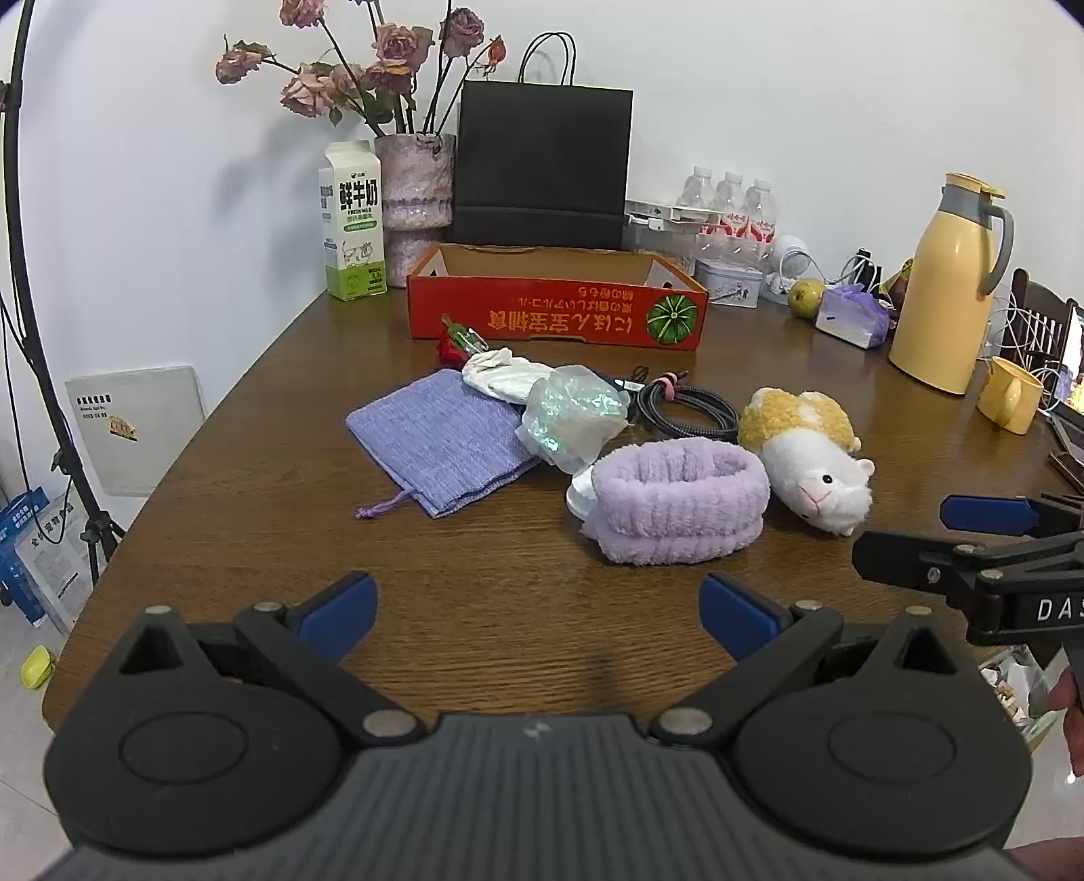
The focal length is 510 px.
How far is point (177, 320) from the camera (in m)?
0.789
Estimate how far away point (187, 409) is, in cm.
87.9
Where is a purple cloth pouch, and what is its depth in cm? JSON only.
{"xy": [446, 442], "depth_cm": 32.3}
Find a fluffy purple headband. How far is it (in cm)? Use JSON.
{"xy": [686, 500], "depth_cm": 23.4}
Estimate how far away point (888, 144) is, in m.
0.712
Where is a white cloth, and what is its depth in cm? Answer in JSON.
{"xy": [498, 374], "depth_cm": 36.3}
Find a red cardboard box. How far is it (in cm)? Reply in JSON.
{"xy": [615, 298], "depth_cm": 51.1}
